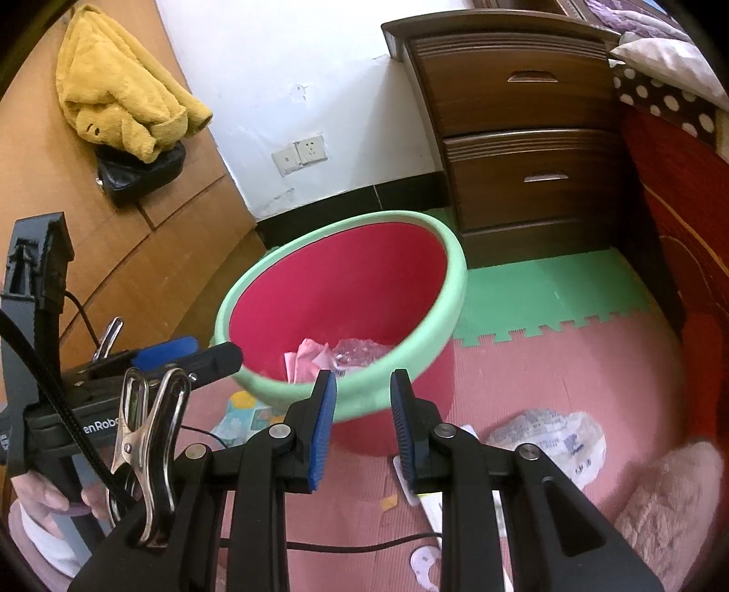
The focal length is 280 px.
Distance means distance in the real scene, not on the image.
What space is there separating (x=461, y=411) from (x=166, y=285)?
2.284 feet

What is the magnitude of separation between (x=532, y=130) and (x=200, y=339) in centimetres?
92.0

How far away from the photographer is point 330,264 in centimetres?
37.5

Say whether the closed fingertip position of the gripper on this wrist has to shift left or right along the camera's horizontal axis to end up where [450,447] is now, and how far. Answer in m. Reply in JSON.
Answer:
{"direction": "right", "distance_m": 0.024}

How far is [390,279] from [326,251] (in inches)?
3.64

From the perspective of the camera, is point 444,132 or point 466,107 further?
point 444,132

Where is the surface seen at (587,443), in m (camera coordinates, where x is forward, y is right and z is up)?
(0.208, 0.247, -0.153)

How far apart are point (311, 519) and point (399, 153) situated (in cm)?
91.2

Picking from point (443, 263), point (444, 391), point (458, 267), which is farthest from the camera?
point (444, 391)

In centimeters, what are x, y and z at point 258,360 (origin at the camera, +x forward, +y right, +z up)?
(28.8, -11.7, -6.0)

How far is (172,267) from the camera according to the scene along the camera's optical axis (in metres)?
0.594

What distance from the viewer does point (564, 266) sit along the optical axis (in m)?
0.498

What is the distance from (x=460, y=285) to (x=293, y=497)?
386 mm

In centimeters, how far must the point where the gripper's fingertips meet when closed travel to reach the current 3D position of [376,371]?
4.7

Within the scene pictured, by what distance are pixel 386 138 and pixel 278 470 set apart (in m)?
0.866

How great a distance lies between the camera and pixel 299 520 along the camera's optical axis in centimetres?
31.5

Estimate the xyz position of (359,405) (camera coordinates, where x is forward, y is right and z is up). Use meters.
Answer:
(0.180, -0.004, -0.067)

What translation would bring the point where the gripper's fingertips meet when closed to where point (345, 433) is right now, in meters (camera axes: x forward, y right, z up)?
(0.150, -0.022, -0.100)

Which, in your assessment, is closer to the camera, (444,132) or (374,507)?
(374,507)

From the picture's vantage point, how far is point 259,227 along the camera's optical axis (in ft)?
3.274

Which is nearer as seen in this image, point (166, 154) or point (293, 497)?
point (293, 497)

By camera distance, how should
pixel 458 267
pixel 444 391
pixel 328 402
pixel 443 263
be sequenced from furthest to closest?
pixel 444 391
pixel 443 263
pixel 458 267
pixel 328 402

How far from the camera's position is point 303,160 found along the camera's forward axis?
805 millimetres

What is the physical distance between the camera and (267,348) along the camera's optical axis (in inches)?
12.65

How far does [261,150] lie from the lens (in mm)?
786

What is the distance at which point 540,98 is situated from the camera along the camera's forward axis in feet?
1.015

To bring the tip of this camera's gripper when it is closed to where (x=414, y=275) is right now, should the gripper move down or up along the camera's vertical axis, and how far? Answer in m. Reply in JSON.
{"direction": "up", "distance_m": 0.073}
